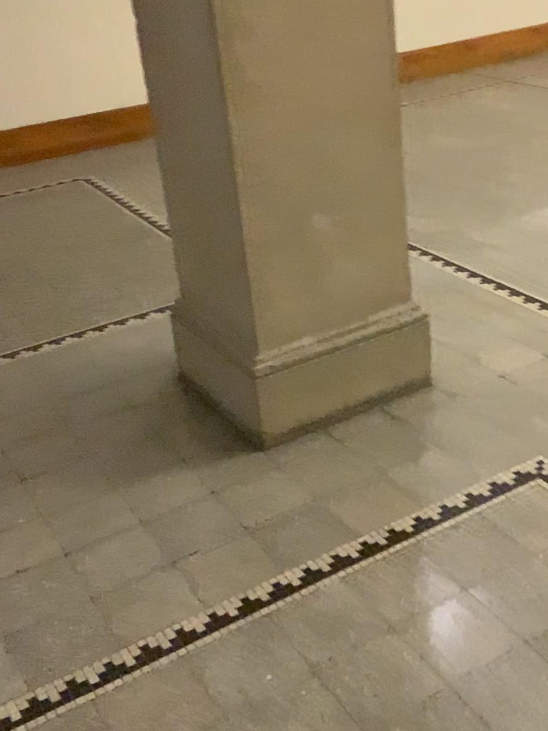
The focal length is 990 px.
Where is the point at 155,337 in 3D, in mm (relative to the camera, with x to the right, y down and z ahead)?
(-427, -104, 3651)

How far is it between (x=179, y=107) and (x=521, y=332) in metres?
1.41

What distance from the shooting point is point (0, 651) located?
2.27m

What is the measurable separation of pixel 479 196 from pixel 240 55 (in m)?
2.41

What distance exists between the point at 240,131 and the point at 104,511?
106 centimetres

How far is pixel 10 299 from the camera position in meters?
4.11

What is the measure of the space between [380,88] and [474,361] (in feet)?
3.19

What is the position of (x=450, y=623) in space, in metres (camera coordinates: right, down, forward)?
(0.38, 0.55, 2.17)

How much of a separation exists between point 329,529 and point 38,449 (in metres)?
0.98

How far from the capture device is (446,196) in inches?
184

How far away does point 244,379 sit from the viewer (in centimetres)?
284

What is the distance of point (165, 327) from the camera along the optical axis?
372cm

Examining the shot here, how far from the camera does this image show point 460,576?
2304 millimetres

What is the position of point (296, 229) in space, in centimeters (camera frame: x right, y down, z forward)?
(6, -37, 272)

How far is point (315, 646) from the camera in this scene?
85.2 inches

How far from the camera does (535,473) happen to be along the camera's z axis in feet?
8.58

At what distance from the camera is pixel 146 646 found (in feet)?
7.28
